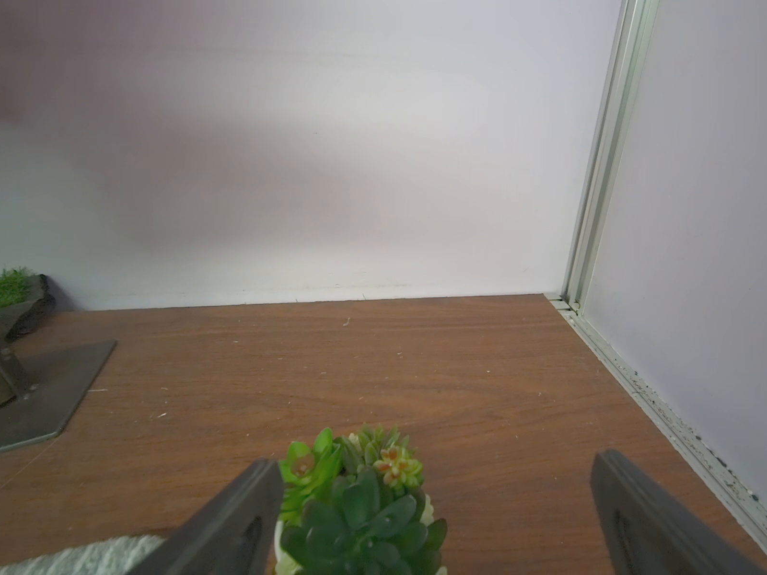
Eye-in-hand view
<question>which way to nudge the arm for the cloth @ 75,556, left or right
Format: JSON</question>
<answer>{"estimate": "left"}</answer>
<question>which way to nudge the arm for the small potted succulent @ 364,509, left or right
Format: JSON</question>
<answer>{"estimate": "left"}</answer>
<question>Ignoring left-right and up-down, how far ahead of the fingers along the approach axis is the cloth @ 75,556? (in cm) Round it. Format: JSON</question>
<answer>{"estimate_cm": 4}</answer>
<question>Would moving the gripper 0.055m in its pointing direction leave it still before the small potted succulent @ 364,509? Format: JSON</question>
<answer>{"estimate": false}</answer>
